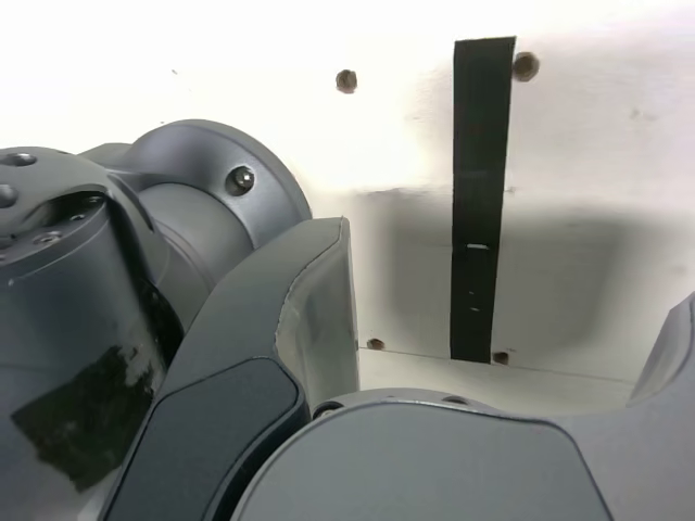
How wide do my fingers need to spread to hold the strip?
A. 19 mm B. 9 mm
A.
